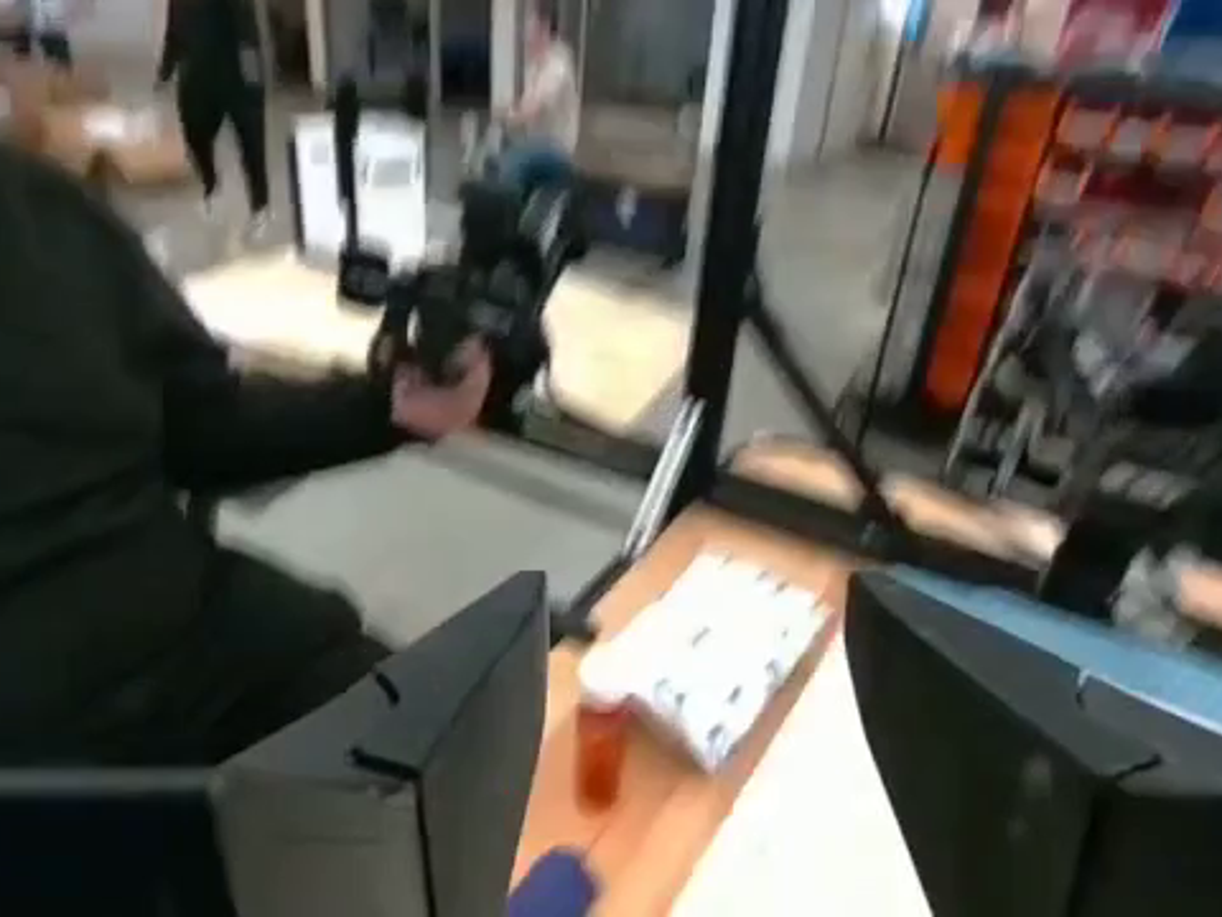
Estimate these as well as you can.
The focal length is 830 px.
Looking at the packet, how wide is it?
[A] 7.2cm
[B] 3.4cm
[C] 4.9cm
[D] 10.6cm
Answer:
D
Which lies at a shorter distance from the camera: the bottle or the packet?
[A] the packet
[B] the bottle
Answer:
B
